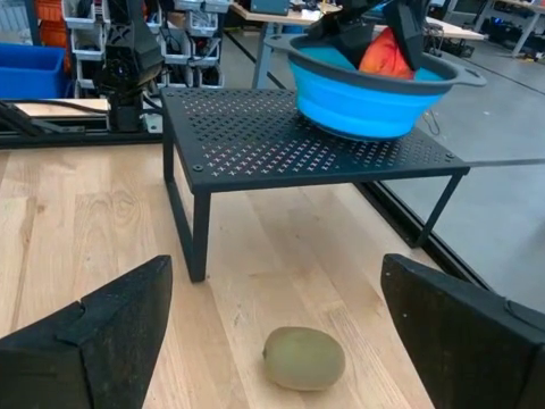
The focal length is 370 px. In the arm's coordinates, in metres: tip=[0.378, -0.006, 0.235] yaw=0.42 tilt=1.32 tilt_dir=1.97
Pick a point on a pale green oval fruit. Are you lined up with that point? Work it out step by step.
Pale green oval fruit: pixel (302, 352)
Where the gripper would land if it went straight down: below the picture
Gap right in the picture ≈ 0.059 m
Gap up in the picture ≈ 0.102 m
Picture right, in the arm's axes = (cos(yaw), sin(yaw)) = (cos(0.42), sin(0.42)) = (0.913, 0.408)
Picture up, in the arm's axes = (-sin(yaw), cos(yaw)) = (-0.408, 0.913)
Move = gap right × picture right + gap up × picture up = 0.059 × (0.913, 0.408) + 0.102 × (-0.408, 0.913) = (0.012, 0.117) m
New position = tip + move = (0.378, -0.006) + (0.012, 0.117) = (0.390, 0.111) m
Distance to move = √(0.012² + 0.117²) = 0.118 m
Lined up (within 0.02 m)? 0.118 ≥ 0.02, so no
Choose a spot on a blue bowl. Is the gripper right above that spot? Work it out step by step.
Blue bowl: pixel (366, 106)
Where the gripper would land if it went straight down: below the picture
Gap right in the picture ≈ 0.116 m
Gap up in the picture ≈ 0.278 m
Picture right, in the arm's axes = (cos(yaw), sin(yaw)) = (cos(0.42), sin(0.42)) = (0.913, 0.408)
Picture up, in the arm's axes = (-sin(yaw), cos(yaw)) = (-0.408, 0.913)
Move = gap right × picture right + gap up × picture up = 0.116 × (0.913, 0.408) + 0.278 × (-0.408, 0.913) = (-0.008, 0.301) m
New position = tip + move = (0.378, -0.006) + (-0.008, 0.301) = (0.370, 0.295) m
Distance to move = √((-0.008)² + 0.301²) = 0.301 m
Lined up (within 0.02 m)? 0.301 ≥ 0.02, so no
